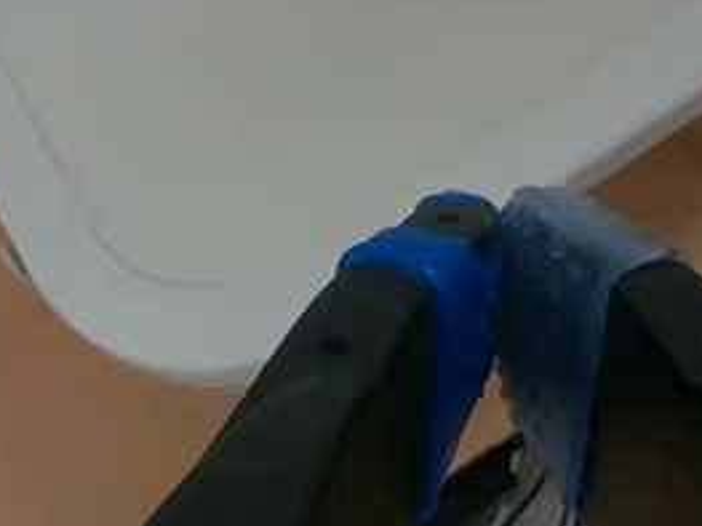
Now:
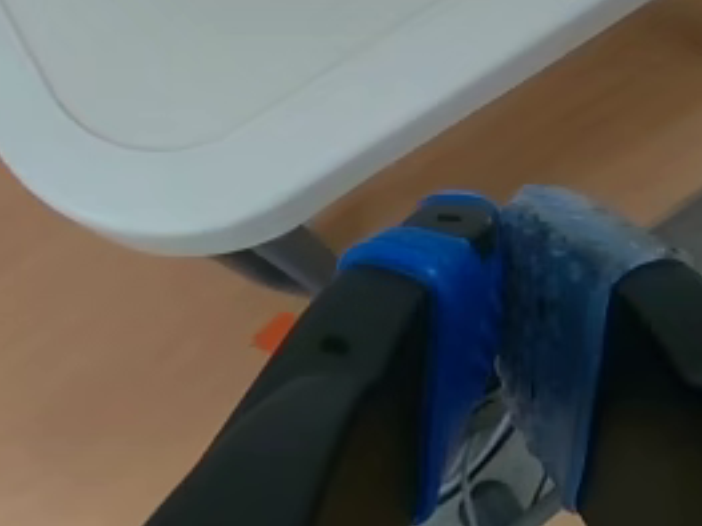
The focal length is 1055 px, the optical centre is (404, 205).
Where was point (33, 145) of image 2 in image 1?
[72, 280]
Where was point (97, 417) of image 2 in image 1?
out of view
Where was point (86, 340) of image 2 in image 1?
[96, 452]
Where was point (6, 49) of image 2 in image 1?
[46, 186]
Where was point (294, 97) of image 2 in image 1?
[328, 234]
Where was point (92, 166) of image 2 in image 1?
[130, 302]
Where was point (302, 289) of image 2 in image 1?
hidden
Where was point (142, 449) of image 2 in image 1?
out of view
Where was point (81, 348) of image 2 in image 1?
[91, 460]
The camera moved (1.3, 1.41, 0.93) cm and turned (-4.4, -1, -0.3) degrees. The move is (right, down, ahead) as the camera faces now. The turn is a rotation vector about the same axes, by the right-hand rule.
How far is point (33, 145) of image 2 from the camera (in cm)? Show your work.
Match in image 1: (72, 280)
Lens distortion: small
With the camera's turn undone = (72, 280) rotated by (4.4, 1, 0.3) degrees = (93, 197)
Disparity in x = 93 - 33 = 60 px
Pixels from centre = 93 - 404 = -311 px
Depth = (focal length × move right - pixels from centre × move ahead) / disparity = (1055 × 1.3 - (-311) × 0.93) / 60 = (1371.5 - (-289.23)) / 60 = 1660.73 / 60 = 27.7 cm
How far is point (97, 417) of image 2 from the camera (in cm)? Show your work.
Match in image 1: out of view, so can't triangulate
Depth ≈ 49.7 cm
